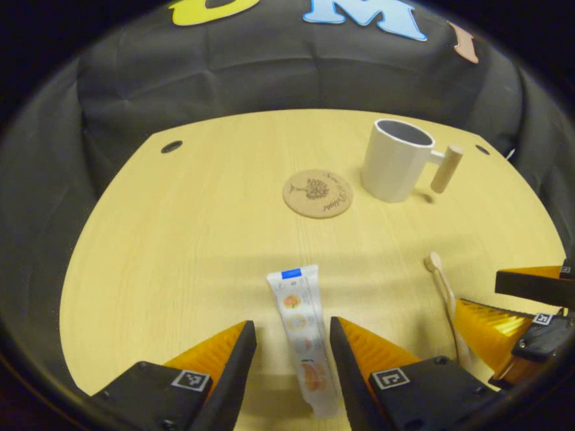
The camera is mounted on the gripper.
I need the width of the coaster at x=316, y=188. A rough figure will do. Around 4 inches
Estimate how far from the lens the white toothpaste tube at x=295, y=288 is. A rough figure will do. Around 7 inches
how far away is the toothbrush at x=434, y=260 from the camera in this shot
A rough figure will do. Around 7 inches
how far the cup at x=399, y=148 from the coaster at x=316, y=188
A rough figure will do. Around 5 inches
The cup at x=399, y=148 and the coaster at x=316, y=188: which is further from the camera? The coaster
